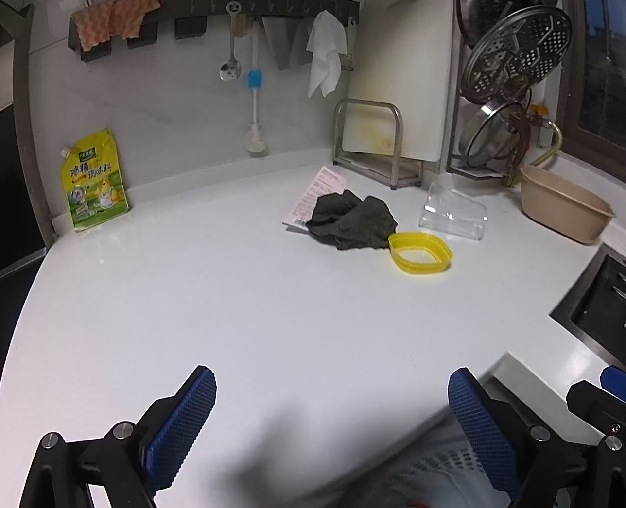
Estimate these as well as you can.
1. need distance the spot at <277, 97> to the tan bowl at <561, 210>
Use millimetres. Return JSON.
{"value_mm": 616}
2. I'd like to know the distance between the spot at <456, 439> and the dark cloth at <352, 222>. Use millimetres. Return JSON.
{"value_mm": 264}
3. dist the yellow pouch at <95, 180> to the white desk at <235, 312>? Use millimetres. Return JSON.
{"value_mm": 446}
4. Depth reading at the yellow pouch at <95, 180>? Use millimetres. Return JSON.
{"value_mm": 452}
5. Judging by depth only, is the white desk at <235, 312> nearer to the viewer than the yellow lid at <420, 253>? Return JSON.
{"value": true}
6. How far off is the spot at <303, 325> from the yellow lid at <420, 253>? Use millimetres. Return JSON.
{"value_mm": 188}
